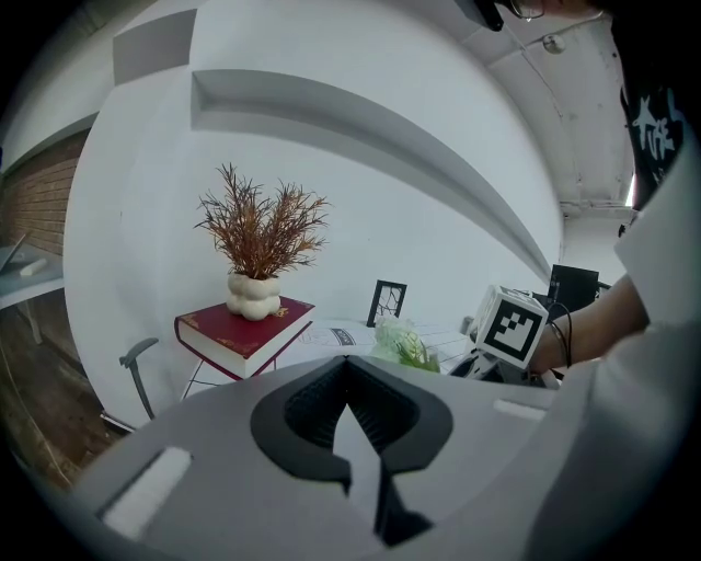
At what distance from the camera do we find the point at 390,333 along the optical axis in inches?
8.94

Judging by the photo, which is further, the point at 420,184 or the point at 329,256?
the point at 420,184

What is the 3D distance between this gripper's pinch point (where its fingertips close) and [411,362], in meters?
0.143

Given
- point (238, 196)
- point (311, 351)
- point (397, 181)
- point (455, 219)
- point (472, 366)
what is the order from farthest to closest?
point (455, 219), point (397, 181), point (311, 351), point (238, 196), point (472, 366)

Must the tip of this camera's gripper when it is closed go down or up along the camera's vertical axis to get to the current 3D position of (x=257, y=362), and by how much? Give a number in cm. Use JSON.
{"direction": "down", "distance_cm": 6.9}

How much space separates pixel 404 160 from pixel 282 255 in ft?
2.258

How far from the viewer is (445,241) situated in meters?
0.771

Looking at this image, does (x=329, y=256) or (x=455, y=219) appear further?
(x=455, y=219)

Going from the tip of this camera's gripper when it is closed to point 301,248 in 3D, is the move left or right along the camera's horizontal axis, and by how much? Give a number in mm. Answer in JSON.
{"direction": "left", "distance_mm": 96}

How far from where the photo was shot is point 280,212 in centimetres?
28.6

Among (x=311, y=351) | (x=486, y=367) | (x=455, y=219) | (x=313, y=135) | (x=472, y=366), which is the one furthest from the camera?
(x=455, y=219)

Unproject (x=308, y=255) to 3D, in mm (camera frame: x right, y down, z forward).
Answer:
(-136, -75, 560)

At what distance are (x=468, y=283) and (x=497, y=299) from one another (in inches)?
37.70

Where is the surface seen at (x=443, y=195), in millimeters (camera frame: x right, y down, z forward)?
(486, -418, 724)

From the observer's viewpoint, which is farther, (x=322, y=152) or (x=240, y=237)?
(x=322, y=152)

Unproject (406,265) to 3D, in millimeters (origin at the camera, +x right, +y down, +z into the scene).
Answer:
(263, -52, 707)

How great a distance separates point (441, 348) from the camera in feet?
1.367

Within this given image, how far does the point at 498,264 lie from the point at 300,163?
58.29 inches

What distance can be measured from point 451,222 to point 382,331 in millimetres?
823

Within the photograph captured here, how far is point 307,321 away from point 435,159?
84.8 centimetres

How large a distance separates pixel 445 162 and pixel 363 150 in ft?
1.284

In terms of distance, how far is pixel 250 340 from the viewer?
21.7 cm

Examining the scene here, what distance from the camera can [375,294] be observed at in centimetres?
49.8

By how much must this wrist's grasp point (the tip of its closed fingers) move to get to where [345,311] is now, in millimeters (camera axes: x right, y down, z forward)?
(-16, 82, 530)

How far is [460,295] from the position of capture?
2.907 feet

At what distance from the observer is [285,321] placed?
1.012 ft

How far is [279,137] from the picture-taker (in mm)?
452
